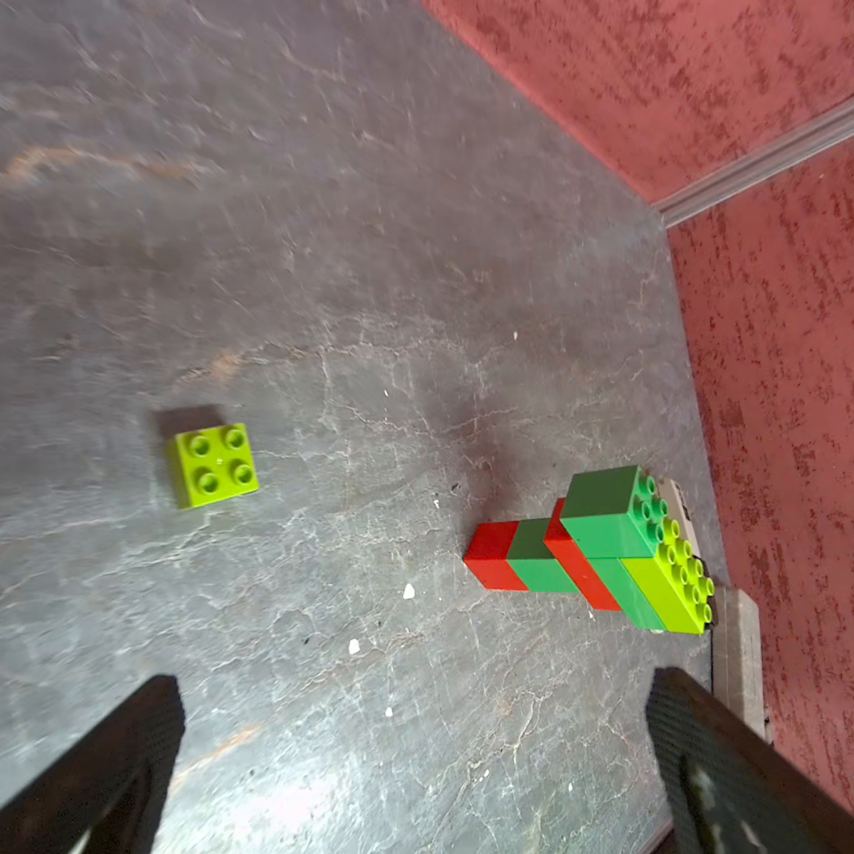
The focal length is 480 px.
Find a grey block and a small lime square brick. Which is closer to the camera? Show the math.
Grey block: pixel (737, 644), depth: about 58.0 cm
Small lime square brick: pixel (214, 465), depth: about 21.9 cm
Comparison: 21.9 < 58.0
Closer: small lime square brick
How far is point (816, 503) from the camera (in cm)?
65.8
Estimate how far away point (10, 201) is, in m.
0.20
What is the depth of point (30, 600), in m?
0.18
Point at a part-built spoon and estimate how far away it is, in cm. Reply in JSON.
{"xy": [594, 556], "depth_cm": 26.6}
